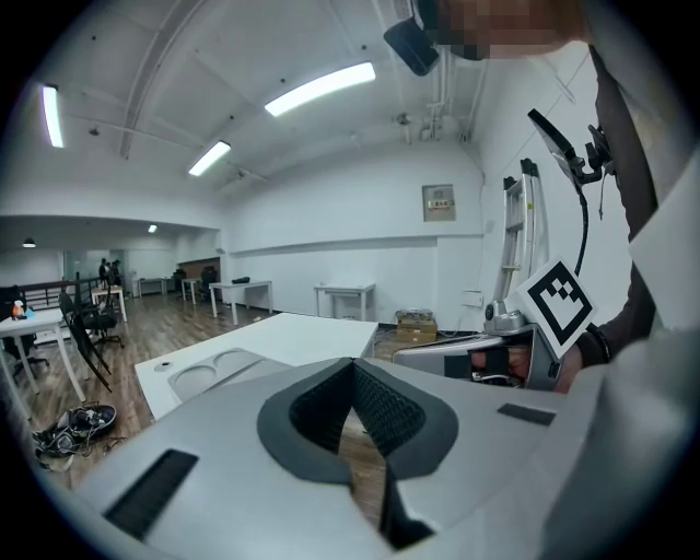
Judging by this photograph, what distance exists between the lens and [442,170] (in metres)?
2.03

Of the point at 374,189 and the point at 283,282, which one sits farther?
the point at 283,282

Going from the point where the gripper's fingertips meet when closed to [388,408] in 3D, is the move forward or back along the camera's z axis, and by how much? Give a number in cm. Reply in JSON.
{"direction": "back", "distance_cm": 3.8}

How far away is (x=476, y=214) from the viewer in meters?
1.94

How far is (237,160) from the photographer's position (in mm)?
2518

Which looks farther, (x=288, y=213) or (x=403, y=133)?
(x=288, y=213)

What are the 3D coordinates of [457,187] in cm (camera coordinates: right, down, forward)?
(151.3, -127.9, 198.5)

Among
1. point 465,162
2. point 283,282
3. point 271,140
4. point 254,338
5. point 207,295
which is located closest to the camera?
point 254,338

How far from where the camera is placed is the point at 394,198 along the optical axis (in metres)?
2.32

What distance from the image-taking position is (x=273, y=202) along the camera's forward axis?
10.056 ft

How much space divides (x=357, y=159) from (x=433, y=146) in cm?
124.9

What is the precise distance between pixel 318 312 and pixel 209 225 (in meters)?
3.56

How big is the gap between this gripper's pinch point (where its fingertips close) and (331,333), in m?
0.62

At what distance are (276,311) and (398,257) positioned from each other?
2.79m

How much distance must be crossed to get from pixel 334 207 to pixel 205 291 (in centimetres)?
402.0

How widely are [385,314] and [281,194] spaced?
3027 mm

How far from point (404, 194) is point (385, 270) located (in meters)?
1.20

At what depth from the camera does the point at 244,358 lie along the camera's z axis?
0.32 metres

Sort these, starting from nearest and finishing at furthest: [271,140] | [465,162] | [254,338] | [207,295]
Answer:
[254,338]
[465,162]
[271,140]
[207,295]

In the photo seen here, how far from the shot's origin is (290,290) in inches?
126.73

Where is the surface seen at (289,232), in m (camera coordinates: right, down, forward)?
(-1.218, -0.839, 3.004)

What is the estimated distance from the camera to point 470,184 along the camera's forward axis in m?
1.91

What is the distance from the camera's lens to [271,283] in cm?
337.0

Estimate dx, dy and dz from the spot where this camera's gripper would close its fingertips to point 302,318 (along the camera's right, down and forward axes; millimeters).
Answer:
(-290, 187, 780)

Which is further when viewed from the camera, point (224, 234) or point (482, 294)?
point (224, 234)

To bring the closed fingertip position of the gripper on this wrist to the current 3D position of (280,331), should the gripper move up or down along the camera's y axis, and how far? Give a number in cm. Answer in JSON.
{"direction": "down", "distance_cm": 20.0}

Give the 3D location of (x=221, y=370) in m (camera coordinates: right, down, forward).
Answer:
(-0.266, 0.191, 0.256)
